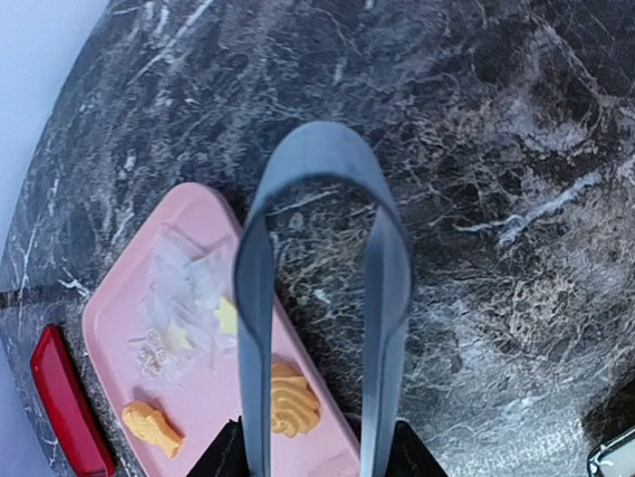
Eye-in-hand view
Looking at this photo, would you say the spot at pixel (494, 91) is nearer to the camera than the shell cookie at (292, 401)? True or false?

True

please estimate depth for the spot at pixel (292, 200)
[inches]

7.1

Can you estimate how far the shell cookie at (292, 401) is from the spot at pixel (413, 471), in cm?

11.4

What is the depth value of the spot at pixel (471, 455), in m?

0.142

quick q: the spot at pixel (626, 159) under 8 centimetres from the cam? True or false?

False

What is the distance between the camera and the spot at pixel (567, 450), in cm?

12.0

